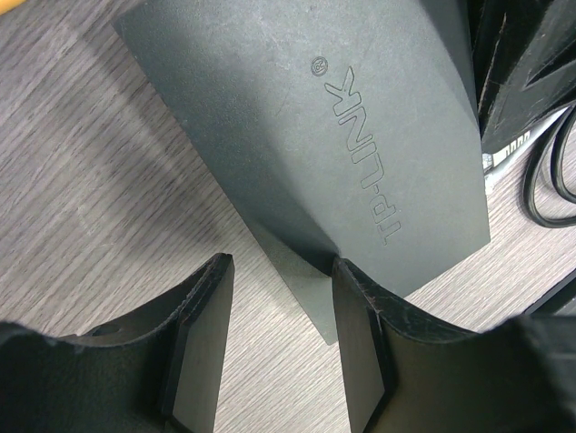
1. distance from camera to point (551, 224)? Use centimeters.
23.2 centimeters.
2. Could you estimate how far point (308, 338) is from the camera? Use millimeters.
210 millimeters.
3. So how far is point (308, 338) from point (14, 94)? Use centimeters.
17.8 centimeters.
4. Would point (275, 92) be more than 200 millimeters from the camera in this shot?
No.
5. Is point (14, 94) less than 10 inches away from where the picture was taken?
Yes.
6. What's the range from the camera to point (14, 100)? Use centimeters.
10.8 centimeters.
